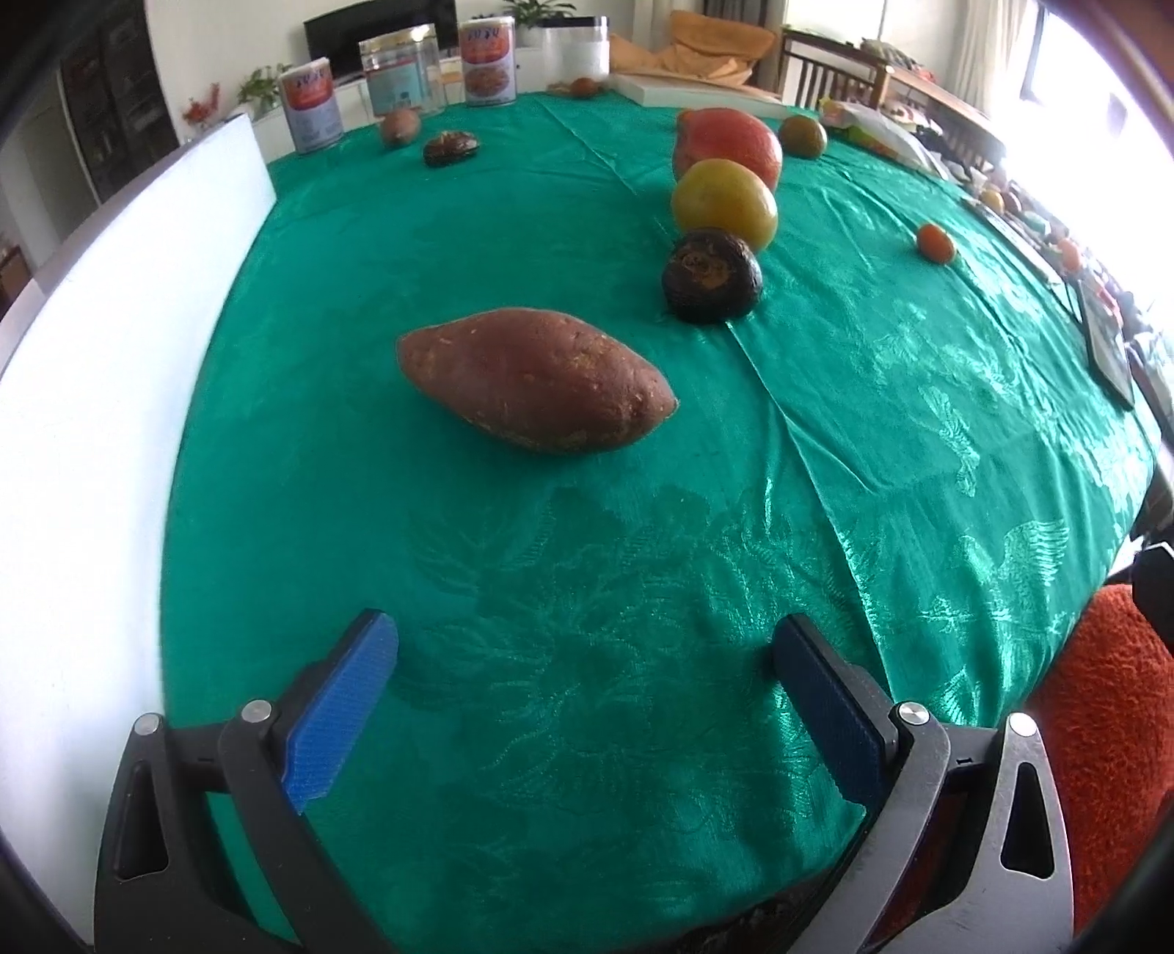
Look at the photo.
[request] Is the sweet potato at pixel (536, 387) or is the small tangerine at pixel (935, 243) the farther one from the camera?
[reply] small tangerine
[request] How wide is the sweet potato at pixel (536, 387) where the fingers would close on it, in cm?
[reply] 3.9
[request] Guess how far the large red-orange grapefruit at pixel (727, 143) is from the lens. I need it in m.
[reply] 0.181
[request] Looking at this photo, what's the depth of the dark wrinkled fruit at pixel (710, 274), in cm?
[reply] 15.9
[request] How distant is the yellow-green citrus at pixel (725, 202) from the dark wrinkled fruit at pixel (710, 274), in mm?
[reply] 46
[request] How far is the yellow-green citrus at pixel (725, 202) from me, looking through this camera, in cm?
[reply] 16.6
